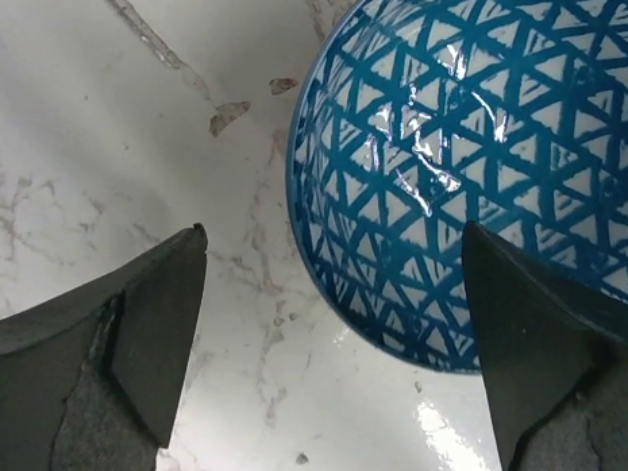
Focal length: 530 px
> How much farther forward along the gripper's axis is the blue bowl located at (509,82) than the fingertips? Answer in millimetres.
55 millimetres along the approach axis.
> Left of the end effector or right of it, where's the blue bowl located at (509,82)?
Right, no doubt.
